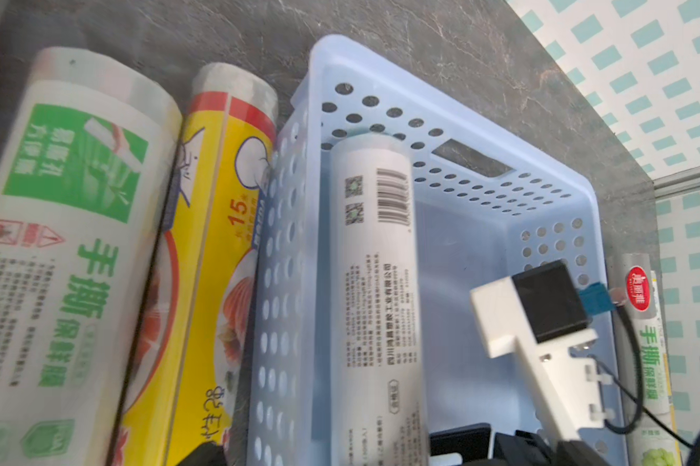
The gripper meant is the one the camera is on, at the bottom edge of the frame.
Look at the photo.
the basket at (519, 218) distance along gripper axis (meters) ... 0.245
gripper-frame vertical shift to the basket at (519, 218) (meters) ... 0.022 down
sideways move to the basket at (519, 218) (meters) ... 0.124 to the right
